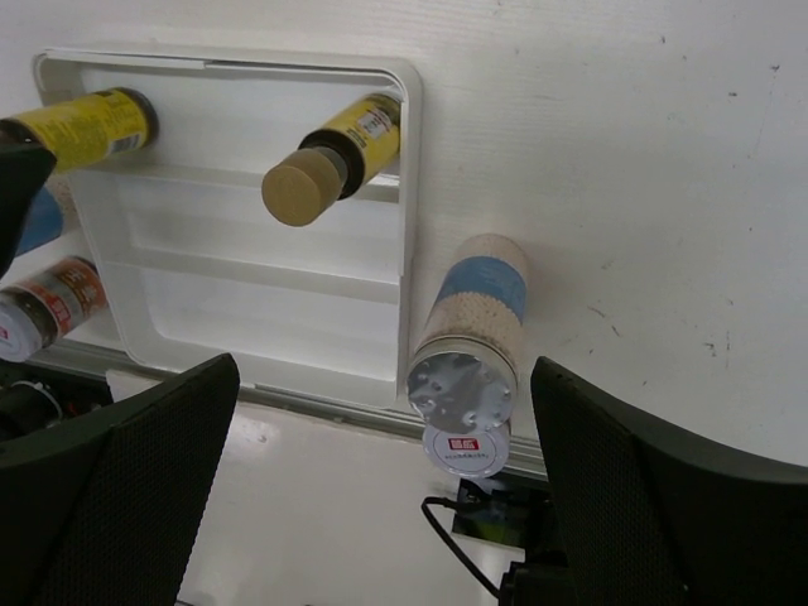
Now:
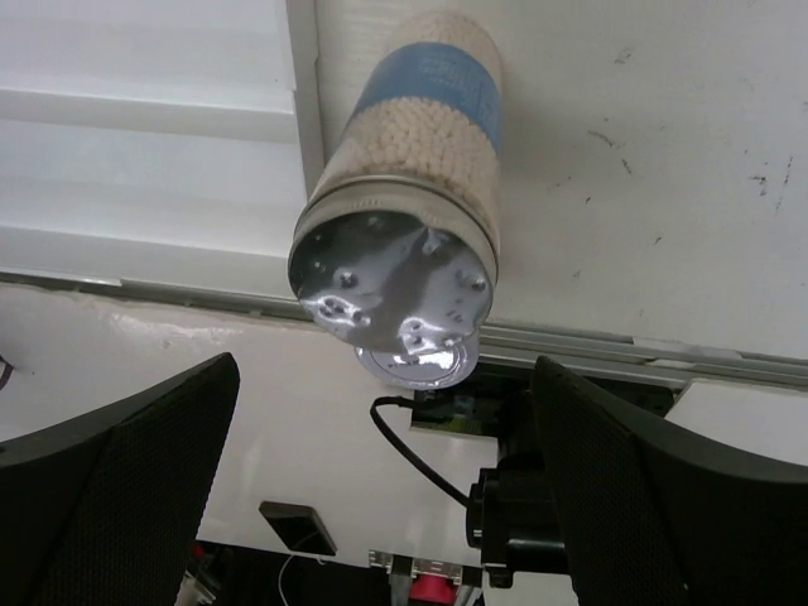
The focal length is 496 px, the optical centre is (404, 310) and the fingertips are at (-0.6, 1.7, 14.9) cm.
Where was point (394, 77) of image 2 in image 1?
[464, 277]
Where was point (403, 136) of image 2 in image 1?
[470, 314]
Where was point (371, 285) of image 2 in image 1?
[449, 391]
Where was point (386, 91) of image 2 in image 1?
[460, 286]
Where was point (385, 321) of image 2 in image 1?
[455, 412]
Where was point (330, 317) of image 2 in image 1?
[424, 408]
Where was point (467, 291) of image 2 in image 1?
[501, 399]
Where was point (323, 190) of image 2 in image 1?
[427, 340]
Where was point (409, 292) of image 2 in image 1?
[470, 397]
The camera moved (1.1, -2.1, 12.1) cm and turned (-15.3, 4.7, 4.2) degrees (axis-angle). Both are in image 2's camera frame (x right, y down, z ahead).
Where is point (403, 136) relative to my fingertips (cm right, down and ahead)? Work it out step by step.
Same point in image 1: (470, 314)
Lens distortion: small
Without the rotation = (470, 314) rotated by (15.3, -4.7, -4.2) degrees = (425, 176)
Parallax in y = 176 - 136 = 40 px
Pixels from centre = 176 - 310 = -134 px
Depth = (focal length · move down - pixels from centre · move ahead) / parallax = (496 · (-2.1) - (-134) · 12.1) / 40 = (-1041.6 - (-1621.4)) / 40 = 579.8 / 40 = 14.5 cm
Right of the camera = (x - centre x) · depth / focal length = (403 - 404) · 14.5 / 496 = 0.0 cm
Down from the camera = (y - centre y) · depth / focal length = (136 - 310) · 14.5 / 496 = -5.1 cm
Offset = (right, down, depth) - fingertips = (0.0, -5.1, 14.5) - (-0.6, 1.7, 14.9) = (0.6, -6.8, -0.4) cm
Is that point where the fingertips would close? no
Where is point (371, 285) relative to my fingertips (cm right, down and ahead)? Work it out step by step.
Same point in image 1: (449, 391)
Lens distortion: small
Without the rotation = (449, 391) rotated by (15.3, -4.7, -4.2) degrees = (409, 256)
Parallax in x = 409 - 371 = 38 px
Pixels from centre = 409 - 404 = 5 px
Depth = (focal length · move right - pixels from centre · move ahead) / parallax = (496 · 1.1 - 5 · 12.1) / 38 = (545.6 - 60.5) / 38 = 485.1 / 38 = 12.8 cm
Right of the camera = (x - centre x) · depth / focal length = (371 - 404) · 12.8 / 496 = -0.9 cm
Down from the camera = (y - centre y) · depth / focal length = (285 - 310) · 12.8 / 496 = -0.6 cm
Offset = (right, down, depth) - fingertips = (-0.9, -0.6, 12.8) - (-0.6, 1.7, 14.9) = (-0.3, -2.3, -2.1) cm
Is that point where the fingertips would close? no
